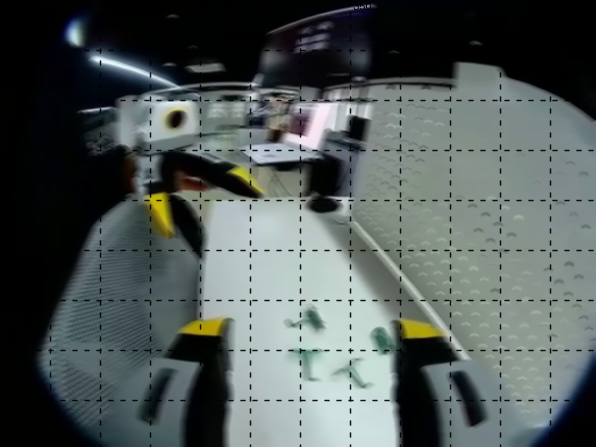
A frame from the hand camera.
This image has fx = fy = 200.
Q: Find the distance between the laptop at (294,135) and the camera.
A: Roughly 84.9 centimetres.
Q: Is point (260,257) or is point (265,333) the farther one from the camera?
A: Point (260,257).
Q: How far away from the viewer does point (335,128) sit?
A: Roughly 470.5 centimetres.
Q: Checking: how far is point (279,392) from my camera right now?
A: Roughly 16.9 centimetres.
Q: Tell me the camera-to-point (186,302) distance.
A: Roughly 25.0 centimetres.
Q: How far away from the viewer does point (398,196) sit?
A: Roughly 36.7 centimetres.
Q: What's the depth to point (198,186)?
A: Roughly 26.2 centimetres.
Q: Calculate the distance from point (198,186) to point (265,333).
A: Roughly 23.6 centimetres.
